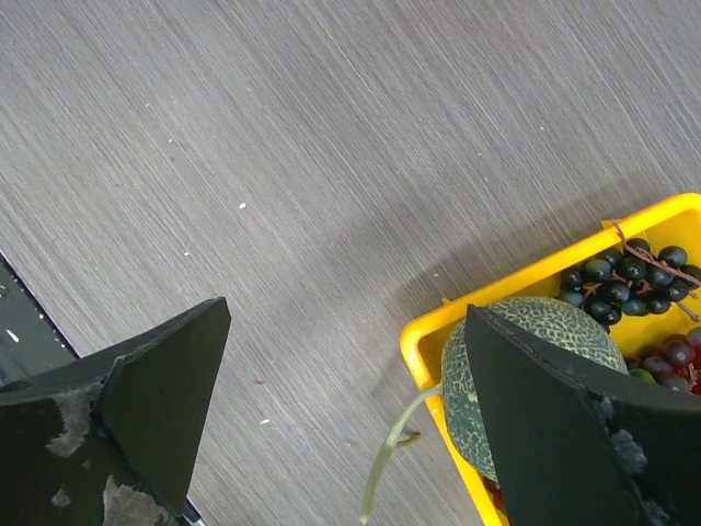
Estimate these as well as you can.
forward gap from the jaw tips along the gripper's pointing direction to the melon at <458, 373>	3.1 cm
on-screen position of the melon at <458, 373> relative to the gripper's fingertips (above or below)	below
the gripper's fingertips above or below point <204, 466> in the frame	above
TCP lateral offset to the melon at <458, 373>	6.6 cm to the right
